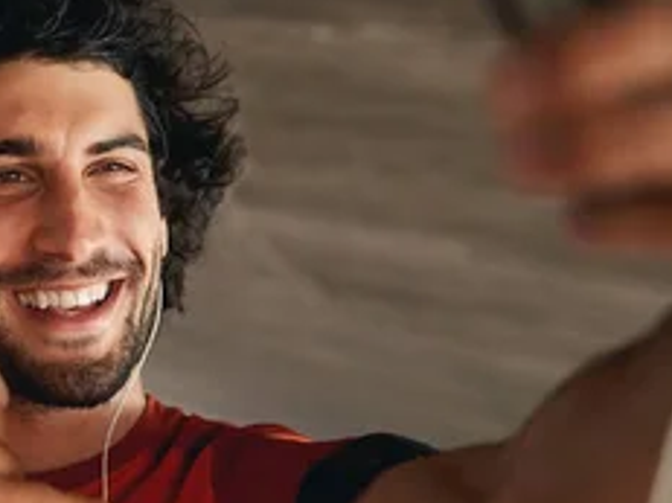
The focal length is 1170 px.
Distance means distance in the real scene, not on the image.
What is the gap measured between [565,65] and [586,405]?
485 millimetres

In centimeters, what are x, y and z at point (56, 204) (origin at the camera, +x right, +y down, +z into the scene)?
(-41, -7, 168)

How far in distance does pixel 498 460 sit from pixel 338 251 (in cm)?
410

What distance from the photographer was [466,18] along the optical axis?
321 cm

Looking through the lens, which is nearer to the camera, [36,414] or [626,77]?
[626,77]

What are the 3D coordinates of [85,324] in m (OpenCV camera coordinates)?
(-0.35, 0.10, 1.61)

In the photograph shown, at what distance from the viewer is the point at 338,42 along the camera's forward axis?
139 inches

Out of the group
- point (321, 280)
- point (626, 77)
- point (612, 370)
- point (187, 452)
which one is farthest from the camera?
point (321, 280)

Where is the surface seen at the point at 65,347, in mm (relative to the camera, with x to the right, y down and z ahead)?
(-375, 135, 1599)

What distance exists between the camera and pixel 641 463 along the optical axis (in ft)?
2.90

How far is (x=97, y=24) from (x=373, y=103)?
6.17 feet

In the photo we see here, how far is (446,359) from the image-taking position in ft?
20.9

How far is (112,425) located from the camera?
1.56 m

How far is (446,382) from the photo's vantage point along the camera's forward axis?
22.4 ft

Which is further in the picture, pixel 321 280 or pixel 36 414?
pixel 321 280

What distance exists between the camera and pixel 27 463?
1.58 m

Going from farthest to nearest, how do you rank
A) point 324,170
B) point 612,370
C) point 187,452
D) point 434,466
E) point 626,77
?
point 324,170 → point 187,452 → point 434,466 → point 612,370 → point 626,77

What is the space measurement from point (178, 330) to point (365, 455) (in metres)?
6.12

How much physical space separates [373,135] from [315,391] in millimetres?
4335

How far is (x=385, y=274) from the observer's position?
5.32 metres

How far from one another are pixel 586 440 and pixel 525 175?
46cm

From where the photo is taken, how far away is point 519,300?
512 cm

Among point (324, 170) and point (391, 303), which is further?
point (391, 303)
